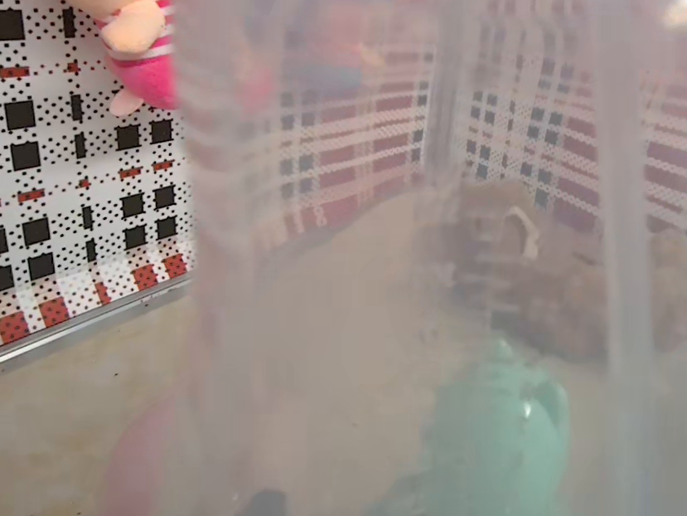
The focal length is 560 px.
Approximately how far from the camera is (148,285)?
669mm

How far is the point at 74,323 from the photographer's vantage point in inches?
24.23

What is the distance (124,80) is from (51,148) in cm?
13.0

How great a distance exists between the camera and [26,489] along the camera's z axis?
0.447m

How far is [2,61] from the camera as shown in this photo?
1.645 feet

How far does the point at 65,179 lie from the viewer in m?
0.579

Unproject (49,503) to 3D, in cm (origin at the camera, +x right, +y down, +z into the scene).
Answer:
(-17.4, 14.1, 43.8)

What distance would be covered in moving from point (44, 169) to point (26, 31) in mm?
112

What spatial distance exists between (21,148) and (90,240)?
0.107 metres

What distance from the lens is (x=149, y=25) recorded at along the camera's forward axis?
42.7 cm

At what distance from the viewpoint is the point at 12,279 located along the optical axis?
1.939 ft

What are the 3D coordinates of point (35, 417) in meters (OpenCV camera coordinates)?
(-0.210, 0.103, 0.499)

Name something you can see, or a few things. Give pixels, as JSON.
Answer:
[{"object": "clear bottle", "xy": [557, 86]}]

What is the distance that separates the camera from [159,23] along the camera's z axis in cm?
43.1
